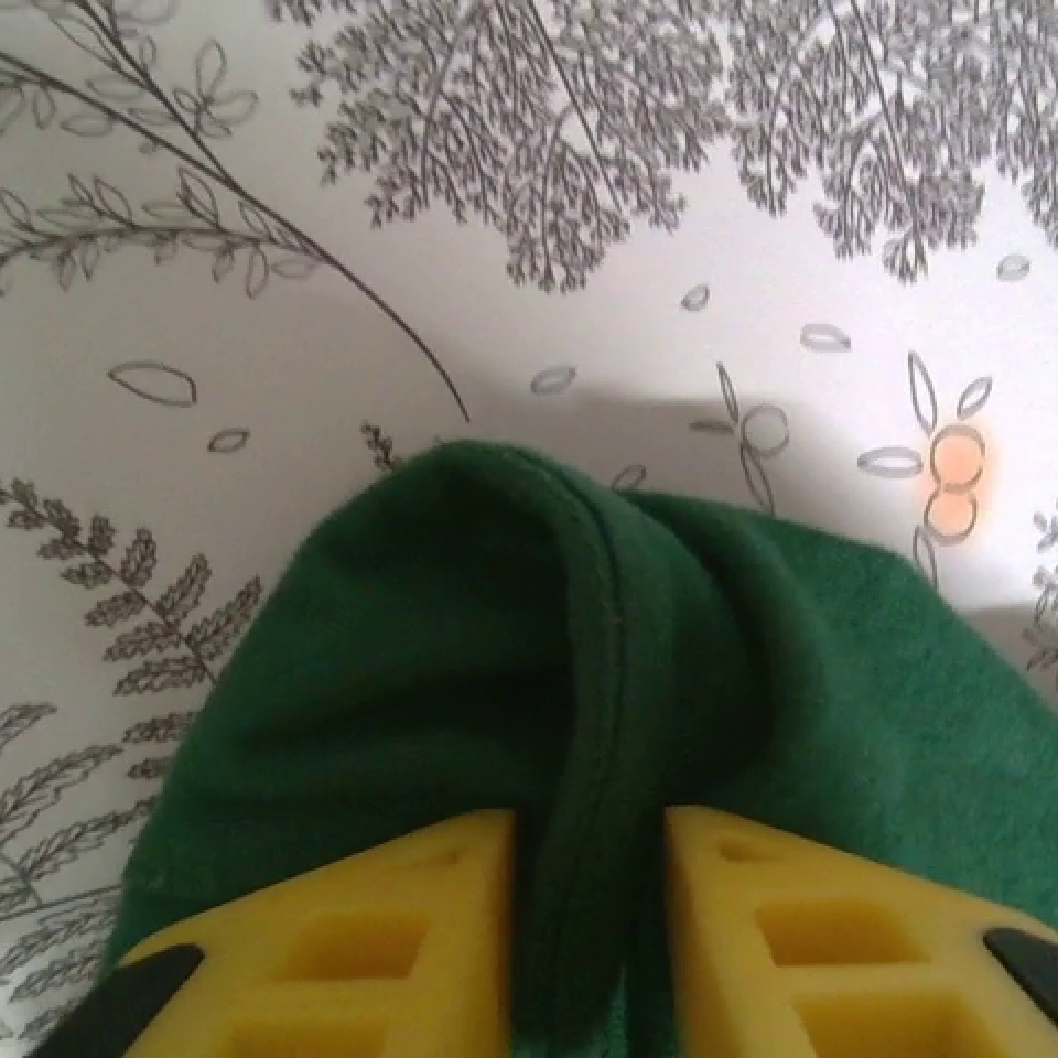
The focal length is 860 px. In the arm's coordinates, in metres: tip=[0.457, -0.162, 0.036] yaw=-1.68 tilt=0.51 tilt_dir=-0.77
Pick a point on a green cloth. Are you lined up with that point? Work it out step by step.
Green cloth: pixel (547, 644)
Going straight down, the gripper lands at: (592, 844)
Offset right in the picture: about -0.003 m
Offset up in the picture: about 0.022 m
Picture right, in the arm's axes = (cos(yaw), sin(yaw)) = (cos(-1.68), sin(-1.68)) = (-0.109, -0.994)
Picture up, in the arm's axes = (-sin(yaw), cos(yaw)) = (0.994, -0.109)
Move = offset right * picture right + offset up * picture up = -0.003 * (-0.109, -0.994) + 0.022 * (0.994, -0.109) = (0.022, 0.001) m
Goal = tip + move = (0.457, -0.162) + (0.022, 0.001) = (0.479, -0.161) m
Length of the move = sqrt(0.022^2 + 0.001^2) = 0.022 m
Lined up (within 0.02 m)? 0.022 >= 0.02, so no
